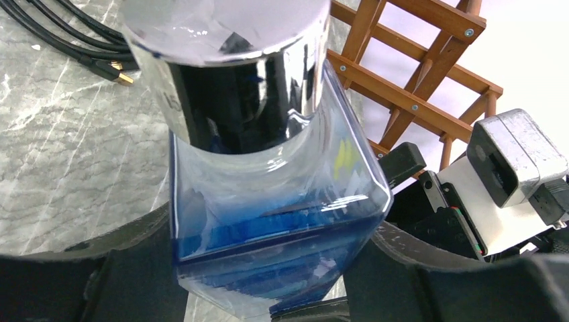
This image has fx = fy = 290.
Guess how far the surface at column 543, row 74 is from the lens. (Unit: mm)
Roughly 466 mm
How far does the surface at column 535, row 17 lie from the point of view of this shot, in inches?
Roughly 18.6 in
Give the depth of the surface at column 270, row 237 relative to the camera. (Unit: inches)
Roughly 2.6 in
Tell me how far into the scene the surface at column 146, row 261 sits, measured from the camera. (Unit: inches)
Roughly 3.3 in
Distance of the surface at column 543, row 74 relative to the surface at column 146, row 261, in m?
Roughly 0.624 m
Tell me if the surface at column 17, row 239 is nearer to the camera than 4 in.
No
